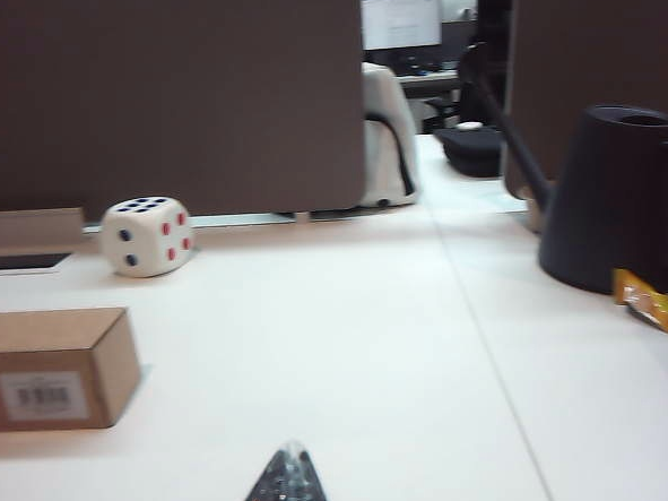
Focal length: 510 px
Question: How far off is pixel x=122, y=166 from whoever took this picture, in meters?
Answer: I'd say 0.758 meters.

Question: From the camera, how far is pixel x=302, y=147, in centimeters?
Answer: The depth is 73.7 centimeters.

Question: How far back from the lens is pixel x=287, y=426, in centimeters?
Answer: Pixel x=287, y=426 sits about 36.7 centimeters away.

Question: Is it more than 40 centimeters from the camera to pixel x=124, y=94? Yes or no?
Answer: yes

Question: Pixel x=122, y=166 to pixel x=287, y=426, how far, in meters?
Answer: roughly 0.539 meters

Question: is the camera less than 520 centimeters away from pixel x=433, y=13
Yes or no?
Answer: yes

